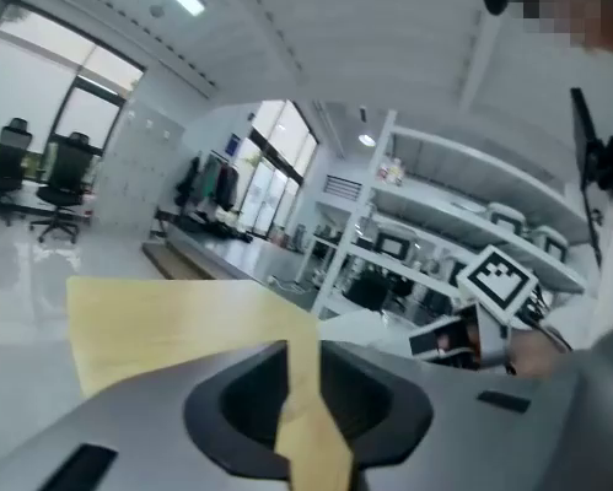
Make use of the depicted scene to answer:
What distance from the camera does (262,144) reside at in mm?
4486

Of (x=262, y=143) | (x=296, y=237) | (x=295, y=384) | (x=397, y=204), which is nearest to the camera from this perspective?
(x=295, y=384)

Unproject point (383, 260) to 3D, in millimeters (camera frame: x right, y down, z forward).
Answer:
(439, 85, 1006)

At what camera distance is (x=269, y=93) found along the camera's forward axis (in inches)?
87.52

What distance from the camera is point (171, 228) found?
2.728m

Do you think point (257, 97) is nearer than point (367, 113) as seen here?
Yes

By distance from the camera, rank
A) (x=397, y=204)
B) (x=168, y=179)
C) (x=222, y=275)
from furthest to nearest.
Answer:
(x=168, y=179), (x=222, y=275), (x=397, y=204)

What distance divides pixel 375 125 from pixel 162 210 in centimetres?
601.2

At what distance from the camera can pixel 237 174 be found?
351.8cm

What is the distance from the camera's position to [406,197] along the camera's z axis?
989 mm

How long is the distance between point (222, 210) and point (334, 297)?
365.2 cm

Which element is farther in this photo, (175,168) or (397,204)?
(175,168)

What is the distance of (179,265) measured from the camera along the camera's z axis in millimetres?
1884

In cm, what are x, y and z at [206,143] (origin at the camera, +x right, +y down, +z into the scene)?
(-187.7, -198.0, 302.4)

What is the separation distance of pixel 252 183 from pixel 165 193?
7.964ft

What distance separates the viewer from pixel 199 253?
236.9 centimetres

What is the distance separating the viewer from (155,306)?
295mm

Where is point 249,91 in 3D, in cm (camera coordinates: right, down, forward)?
(-85.3, -240.8, 233.7)

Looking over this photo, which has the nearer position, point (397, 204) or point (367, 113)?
point (397, 204)

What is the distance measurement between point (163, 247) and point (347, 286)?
94.93 inches

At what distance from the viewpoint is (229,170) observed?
3.306 metres

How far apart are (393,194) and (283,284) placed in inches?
65.62

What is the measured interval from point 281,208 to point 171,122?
4286mm
